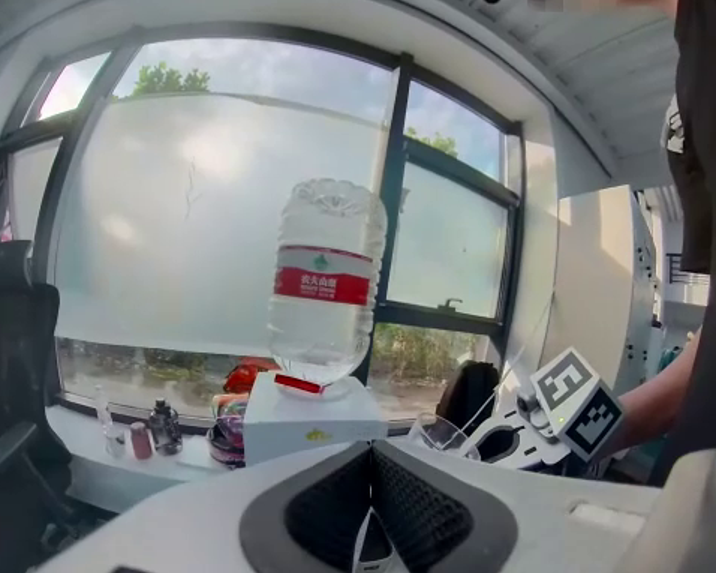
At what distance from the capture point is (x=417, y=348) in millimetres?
1190

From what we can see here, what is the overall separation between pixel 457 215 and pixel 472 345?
2.672ft

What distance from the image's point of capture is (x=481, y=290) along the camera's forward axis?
1.26 metres

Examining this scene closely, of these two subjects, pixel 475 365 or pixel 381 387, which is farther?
pixel 381 387

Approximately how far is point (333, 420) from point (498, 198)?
61.17 inches

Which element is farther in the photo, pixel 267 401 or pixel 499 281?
pixel 499 281

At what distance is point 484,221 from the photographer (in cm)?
127.6

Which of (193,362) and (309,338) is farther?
(193,362)

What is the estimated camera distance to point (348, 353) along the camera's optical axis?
18.46 inches

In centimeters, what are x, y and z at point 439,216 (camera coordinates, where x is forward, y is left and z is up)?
(117.6, -43.6, 38.7)

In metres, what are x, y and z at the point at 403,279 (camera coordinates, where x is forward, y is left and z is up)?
(1.114, -0.227, 0.036)

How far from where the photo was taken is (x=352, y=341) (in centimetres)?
47.3

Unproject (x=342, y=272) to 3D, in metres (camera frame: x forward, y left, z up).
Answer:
(0.440, 0.031, 0.028)

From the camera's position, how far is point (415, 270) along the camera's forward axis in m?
1.13

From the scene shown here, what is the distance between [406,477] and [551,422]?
181 millimetres

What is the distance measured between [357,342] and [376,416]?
17.1cm

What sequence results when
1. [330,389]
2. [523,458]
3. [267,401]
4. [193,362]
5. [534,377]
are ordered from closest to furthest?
[523,458] → [534,377] → [267,401] → [330,389] → [193,362]

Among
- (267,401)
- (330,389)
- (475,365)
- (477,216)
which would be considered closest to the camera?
(267,401)

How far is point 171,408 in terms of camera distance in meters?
0.68

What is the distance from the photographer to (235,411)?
68.6 centimetres

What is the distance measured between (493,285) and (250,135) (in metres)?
1.58

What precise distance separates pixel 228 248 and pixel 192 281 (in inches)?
8.60

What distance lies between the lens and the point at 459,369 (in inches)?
41.47
